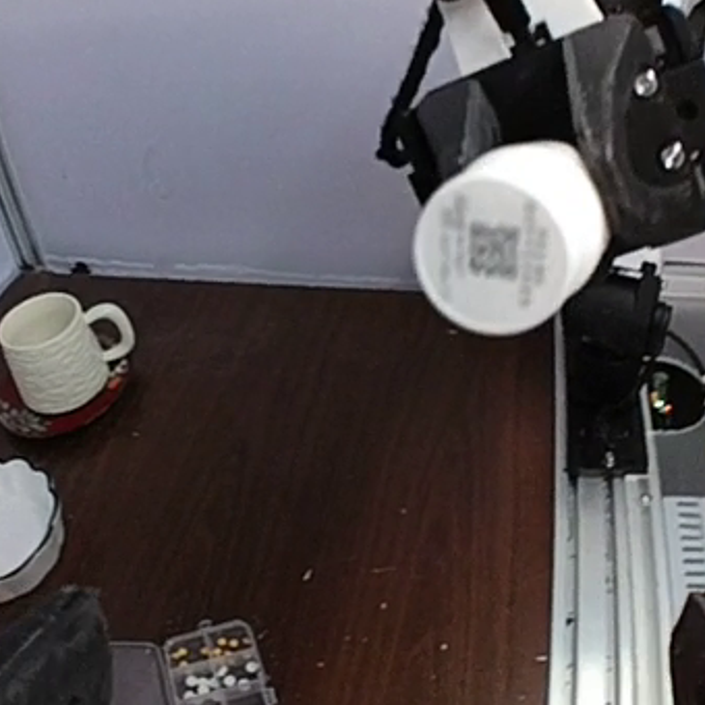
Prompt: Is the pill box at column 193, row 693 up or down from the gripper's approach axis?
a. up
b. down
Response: b

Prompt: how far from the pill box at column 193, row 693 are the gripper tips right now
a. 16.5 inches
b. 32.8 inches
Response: a

